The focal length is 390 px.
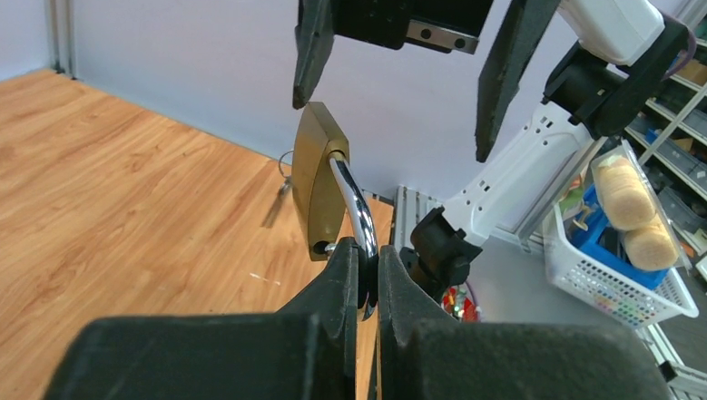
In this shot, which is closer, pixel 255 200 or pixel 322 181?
pixel 322 181

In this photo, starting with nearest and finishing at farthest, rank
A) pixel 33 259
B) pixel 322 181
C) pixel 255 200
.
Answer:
pixel 322 181, pixel 33 259, pixel 255 200

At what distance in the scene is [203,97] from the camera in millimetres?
819

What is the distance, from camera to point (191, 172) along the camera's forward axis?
2.150 feet

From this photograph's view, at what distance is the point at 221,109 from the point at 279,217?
323 mm

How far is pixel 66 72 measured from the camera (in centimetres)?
80.8

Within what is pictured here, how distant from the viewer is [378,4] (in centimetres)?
20.7

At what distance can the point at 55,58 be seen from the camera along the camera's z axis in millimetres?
789

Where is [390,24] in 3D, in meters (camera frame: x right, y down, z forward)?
(0.021, -0.096, 0.213)

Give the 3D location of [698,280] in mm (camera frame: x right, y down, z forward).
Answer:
(2819, 660, 3039)

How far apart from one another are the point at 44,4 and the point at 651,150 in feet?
17.492

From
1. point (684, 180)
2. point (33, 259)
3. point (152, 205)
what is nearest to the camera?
point (33, 259)

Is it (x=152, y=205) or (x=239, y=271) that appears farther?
(x=152, y=205)

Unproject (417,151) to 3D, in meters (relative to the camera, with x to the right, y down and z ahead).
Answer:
(0.136, -0.103, 0.817)

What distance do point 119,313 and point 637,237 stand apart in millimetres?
804

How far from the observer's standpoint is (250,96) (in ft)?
2.635

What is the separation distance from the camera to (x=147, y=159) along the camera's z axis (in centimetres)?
64.5

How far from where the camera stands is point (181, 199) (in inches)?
23.66

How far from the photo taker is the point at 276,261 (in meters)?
0.567

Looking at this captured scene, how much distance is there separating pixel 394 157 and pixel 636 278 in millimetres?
514

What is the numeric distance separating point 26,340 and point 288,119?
0.561 meters

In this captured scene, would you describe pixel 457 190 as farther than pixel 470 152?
Yes

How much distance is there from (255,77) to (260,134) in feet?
0.402
